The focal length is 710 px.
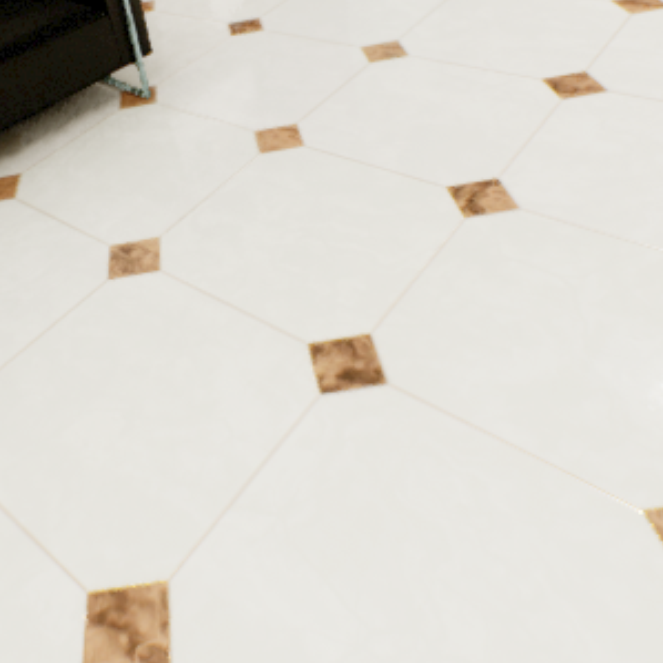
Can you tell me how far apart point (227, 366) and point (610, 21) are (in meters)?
2.23

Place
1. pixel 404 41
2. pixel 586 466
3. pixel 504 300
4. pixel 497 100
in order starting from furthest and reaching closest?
pixel 404 41 → pixel 497 100 → pixel 504 300 → pixel 586 466

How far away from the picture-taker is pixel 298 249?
210 centimetres

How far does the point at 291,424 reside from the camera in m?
1.70

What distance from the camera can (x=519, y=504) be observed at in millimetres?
1566

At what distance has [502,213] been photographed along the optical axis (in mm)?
2158

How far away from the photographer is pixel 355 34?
305cm

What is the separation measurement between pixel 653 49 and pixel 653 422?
171 centimetres

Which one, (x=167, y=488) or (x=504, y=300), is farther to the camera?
(x=504, y=300)

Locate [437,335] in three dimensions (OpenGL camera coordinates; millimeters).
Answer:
(243, 6, -1857)

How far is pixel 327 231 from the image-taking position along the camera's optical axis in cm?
214

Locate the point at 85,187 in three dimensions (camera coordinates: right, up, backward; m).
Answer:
(-0.88, 0.51, -2.38)

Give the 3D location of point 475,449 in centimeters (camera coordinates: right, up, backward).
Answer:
(28, -22, -165)

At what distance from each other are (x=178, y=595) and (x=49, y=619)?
0.82 feet

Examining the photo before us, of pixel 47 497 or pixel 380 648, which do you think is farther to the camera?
pixel 47 497

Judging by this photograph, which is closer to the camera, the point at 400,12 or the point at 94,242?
the point at 94,242

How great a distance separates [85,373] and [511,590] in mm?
1050

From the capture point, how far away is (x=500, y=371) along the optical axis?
5.84 feet

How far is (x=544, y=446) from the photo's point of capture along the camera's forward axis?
5.41 ft

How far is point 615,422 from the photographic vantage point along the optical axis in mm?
1685

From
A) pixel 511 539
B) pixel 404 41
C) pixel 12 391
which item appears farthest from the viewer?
pixel 404 41

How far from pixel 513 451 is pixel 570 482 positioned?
4.5 inches

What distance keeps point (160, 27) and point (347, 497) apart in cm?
268
